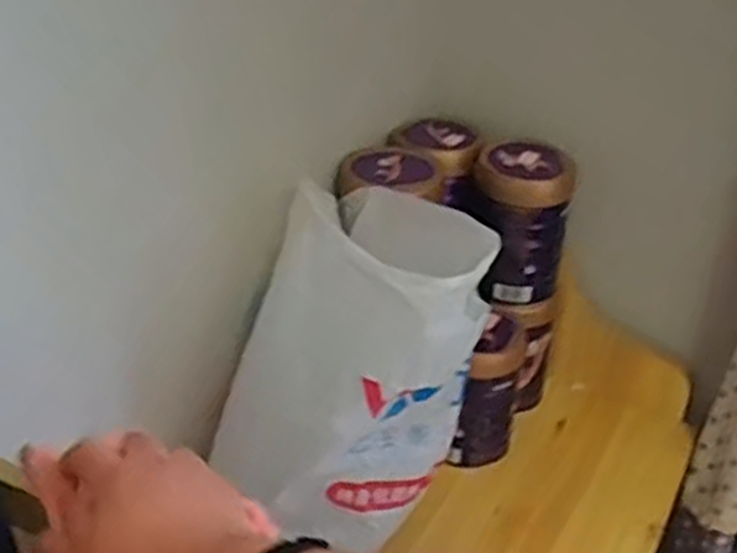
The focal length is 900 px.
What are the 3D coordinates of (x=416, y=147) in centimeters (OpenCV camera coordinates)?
(6.8, -17.8, 126.2)

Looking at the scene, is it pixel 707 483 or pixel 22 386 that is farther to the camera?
pixel 707 483

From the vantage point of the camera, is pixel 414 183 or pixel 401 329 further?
pixel 414 183

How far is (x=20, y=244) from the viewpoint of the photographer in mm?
959

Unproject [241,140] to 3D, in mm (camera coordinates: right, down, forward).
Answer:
(-128, -140, 965)

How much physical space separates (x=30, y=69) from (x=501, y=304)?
66.9 centimetres

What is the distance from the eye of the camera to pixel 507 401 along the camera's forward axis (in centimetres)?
121.0

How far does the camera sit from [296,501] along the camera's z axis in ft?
3.046

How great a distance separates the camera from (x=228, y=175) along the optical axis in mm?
970

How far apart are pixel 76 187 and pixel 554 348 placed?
0.736 m

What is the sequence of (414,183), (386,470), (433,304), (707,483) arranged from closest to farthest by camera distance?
(433,304) → (386,470) → (414,183) → (707,483)

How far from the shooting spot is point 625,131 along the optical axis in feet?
4.973

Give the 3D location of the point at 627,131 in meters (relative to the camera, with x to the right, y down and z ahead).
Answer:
(0.443, -0.248, 1.512)

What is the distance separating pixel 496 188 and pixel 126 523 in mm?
757

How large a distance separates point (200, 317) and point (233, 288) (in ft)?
0.167

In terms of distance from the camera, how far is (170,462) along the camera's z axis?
603 mm

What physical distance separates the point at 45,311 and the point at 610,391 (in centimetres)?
82.0

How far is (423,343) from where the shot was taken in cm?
86.3

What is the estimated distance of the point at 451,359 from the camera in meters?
0.911

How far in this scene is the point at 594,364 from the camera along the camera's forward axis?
4.484 ft

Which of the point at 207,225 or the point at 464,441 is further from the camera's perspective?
the point at 464,441

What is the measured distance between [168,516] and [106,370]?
0.509 metres

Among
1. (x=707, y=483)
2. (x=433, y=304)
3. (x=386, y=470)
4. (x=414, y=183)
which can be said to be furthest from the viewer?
(x=707, y=483)
